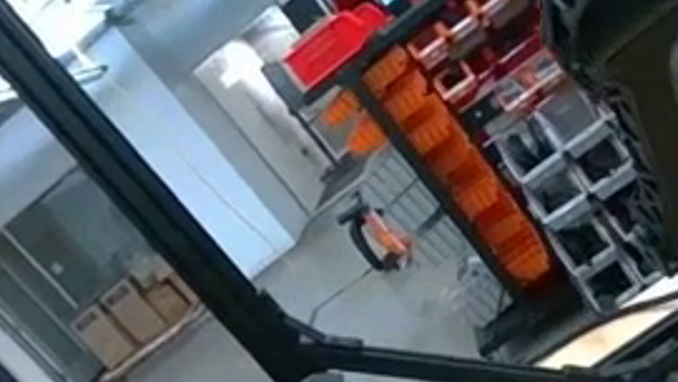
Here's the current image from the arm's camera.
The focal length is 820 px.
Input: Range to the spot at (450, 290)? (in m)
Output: 3.142 meters
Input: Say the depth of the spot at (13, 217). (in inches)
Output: 210.3 inches
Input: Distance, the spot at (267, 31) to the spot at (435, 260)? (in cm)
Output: 270.3 centimeters
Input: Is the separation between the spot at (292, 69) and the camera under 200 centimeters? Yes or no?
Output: no
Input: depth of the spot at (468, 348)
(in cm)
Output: 315.4 centimeters
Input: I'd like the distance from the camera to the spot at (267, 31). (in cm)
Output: 529.6 centimeters
